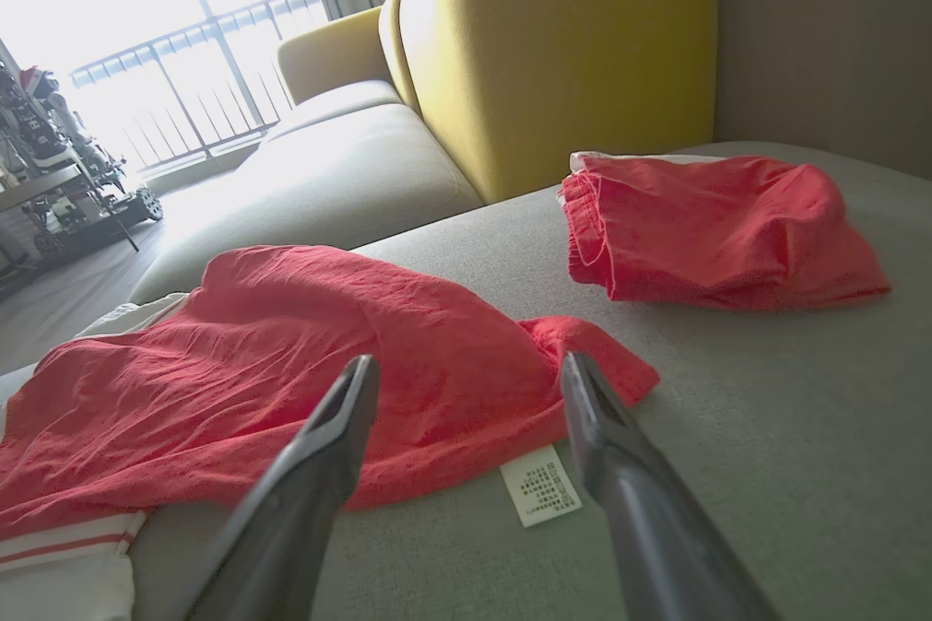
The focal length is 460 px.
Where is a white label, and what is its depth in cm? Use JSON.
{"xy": [537, 482], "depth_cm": 19.0}
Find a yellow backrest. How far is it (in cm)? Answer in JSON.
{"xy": [558, 49], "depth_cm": 49.9}
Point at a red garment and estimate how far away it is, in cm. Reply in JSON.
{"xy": [725, 235], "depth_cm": 24.2}
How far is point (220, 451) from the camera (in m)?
0.213
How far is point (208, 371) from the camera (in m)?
0.290
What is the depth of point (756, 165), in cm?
29.1
